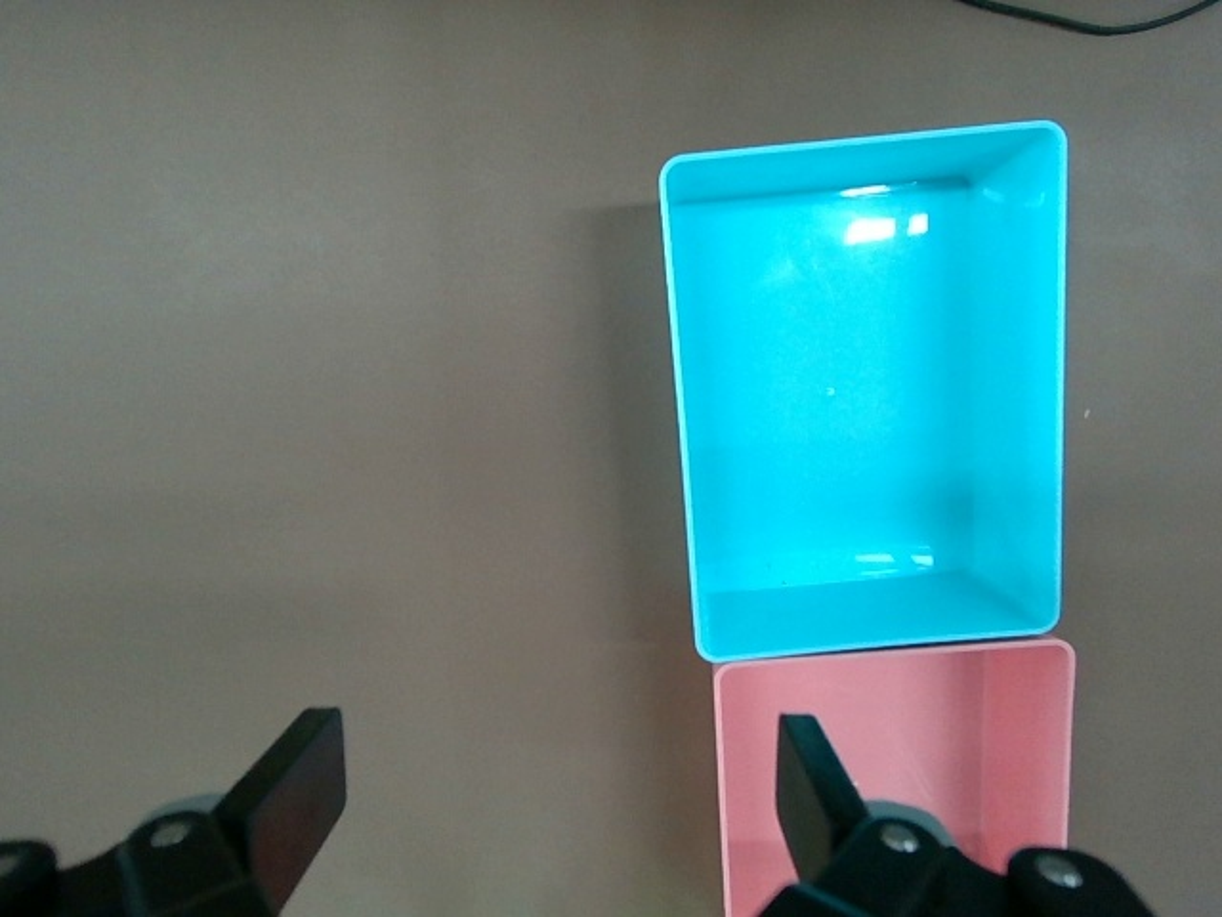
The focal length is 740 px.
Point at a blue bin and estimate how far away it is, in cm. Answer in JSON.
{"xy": [867, 287], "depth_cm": 54.7}
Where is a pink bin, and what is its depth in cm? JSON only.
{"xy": [948, 730], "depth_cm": 60.2}
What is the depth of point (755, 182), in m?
0.499
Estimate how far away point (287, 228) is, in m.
0.546
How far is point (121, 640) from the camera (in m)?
0.602
